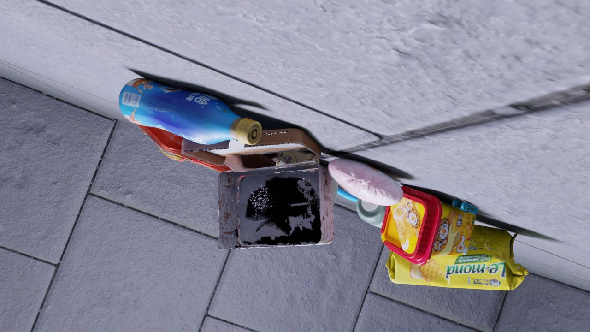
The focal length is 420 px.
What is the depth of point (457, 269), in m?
0.78
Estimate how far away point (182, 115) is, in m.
0.52
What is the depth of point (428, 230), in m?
0.67
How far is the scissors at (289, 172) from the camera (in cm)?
83.8
